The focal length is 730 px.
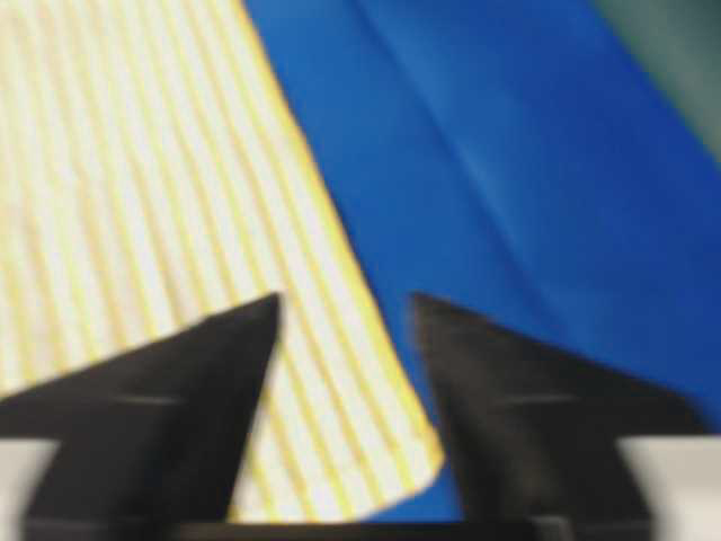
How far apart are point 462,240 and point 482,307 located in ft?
0.123

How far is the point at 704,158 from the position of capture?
0.374m

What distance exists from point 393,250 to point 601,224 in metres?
0.101

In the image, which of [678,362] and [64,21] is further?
[64,21]

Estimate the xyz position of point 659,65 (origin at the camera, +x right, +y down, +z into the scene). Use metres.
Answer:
(0.166, -0.118, 0.401)

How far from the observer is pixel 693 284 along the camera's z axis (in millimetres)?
334

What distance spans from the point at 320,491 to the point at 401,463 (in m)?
0.035

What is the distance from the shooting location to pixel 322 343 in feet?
1.078

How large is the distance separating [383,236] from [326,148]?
0.212ft

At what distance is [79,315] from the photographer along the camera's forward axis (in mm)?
342

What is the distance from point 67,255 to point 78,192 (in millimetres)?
39

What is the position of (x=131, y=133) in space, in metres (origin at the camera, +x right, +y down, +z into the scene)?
(-0.123, -0.081, 0.400)

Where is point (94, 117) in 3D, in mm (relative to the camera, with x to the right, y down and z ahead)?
(-146, -91, 407)

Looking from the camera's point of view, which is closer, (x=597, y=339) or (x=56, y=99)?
(x=597, y=339)

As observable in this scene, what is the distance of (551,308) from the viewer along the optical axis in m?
0.332

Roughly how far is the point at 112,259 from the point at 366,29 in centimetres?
20.4

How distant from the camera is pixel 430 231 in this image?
0.358 m

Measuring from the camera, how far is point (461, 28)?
0.434 metres

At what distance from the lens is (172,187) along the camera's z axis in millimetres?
379

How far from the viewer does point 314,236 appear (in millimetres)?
359

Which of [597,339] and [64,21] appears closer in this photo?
[597,339]
